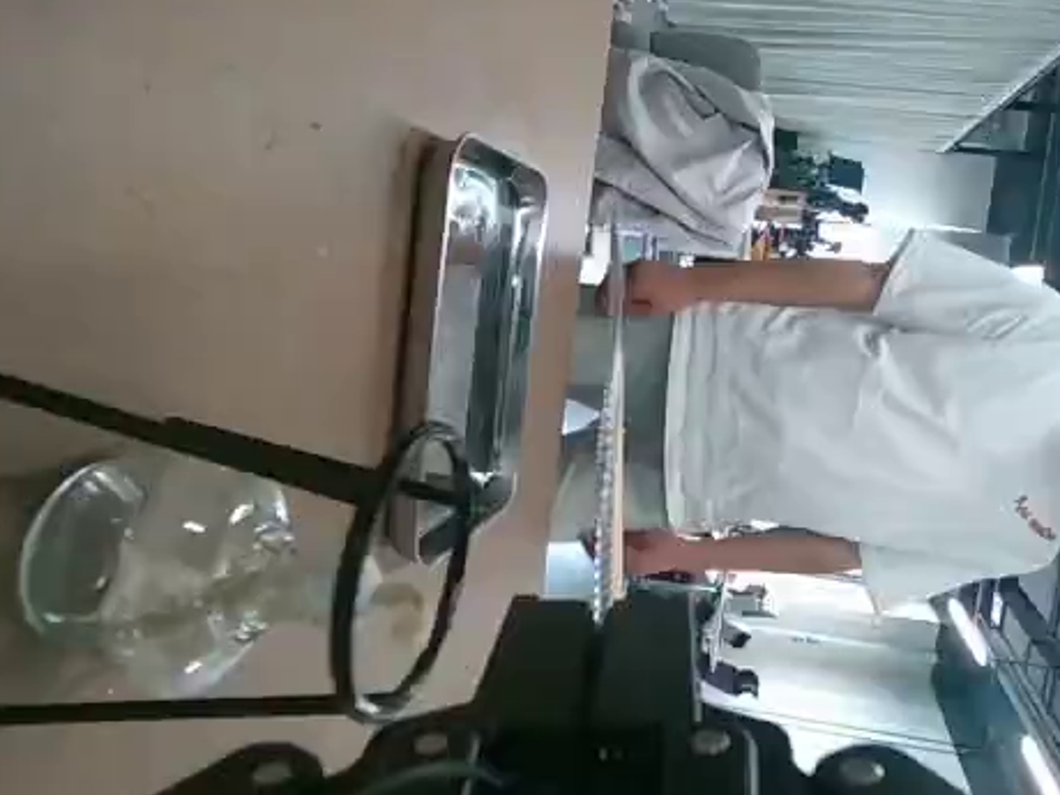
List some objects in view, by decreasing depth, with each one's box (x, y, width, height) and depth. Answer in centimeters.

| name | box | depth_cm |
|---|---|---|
| gray chair | [611, 21, 152, 71] | 185.6 |
| silver metal tray | [387, 136, 159, 424] | 61.6 |

